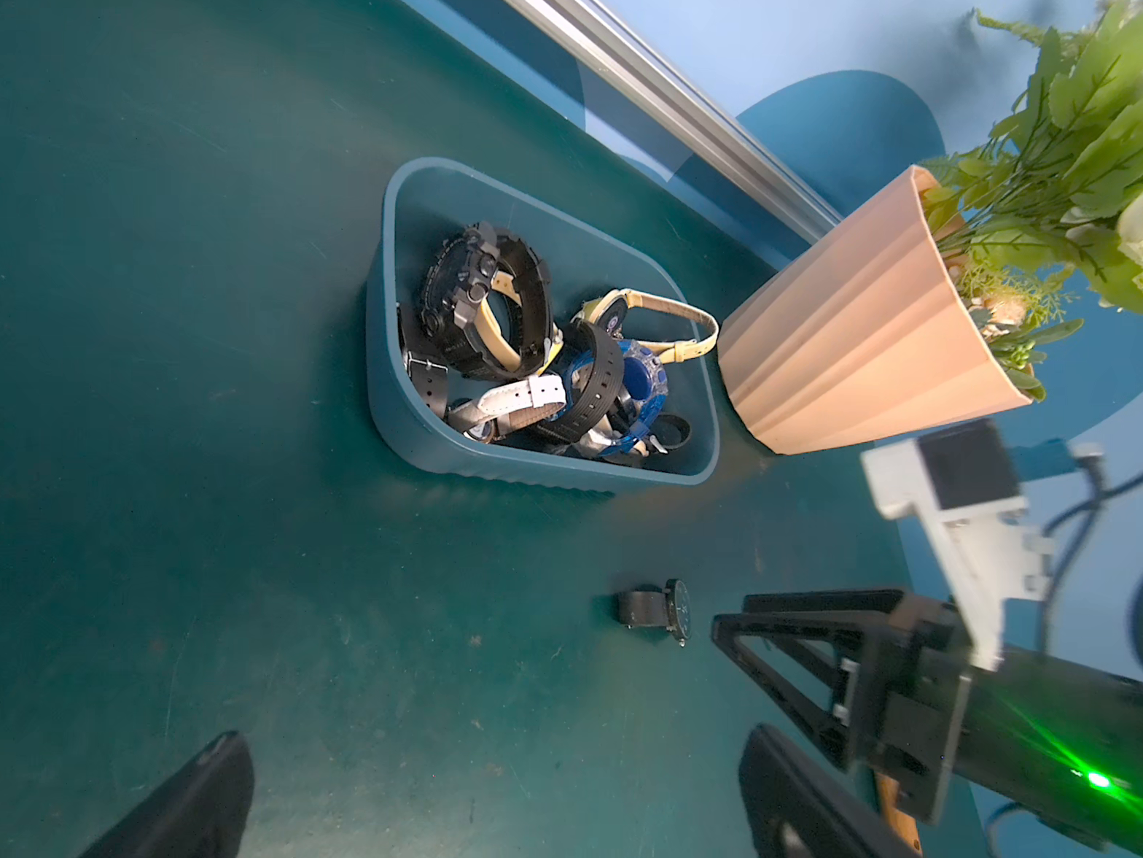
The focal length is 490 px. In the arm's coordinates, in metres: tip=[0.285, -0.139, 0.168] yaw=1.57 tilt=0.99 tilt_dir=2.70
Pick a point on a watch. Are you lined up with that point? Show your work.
Watch: pixel (654, 611)
Spot straight below the gripper: (305, 685)
Error right in the image ≈ 0.206 m
Error up in the image ≈ 0.036 m
Image right, in the arm's axes = (cos(yaw), sin(yaw)) = (cos(1.57), sin(1.57)) = (0.001, 1.000)
Image up, in the arm's axes = (-sin(yaw), cos(yaw)) = (-1.000, 0.001)
Move = error right × image right + error up × image up = 0.206 × (0.001, 1.000) + 0.036 × (-1.000, 0.001) = (-0.036, 0.206) m
Goal = tip + move = (0.285, -0.139) + (-0.036, 0.206) = (0.249, 0.067) m
Distance to move = √((-0.036)² + 0.206²) = 0.209 m
Lined up (within 0.02 m)? 0.209 ≥ 0.02, so no
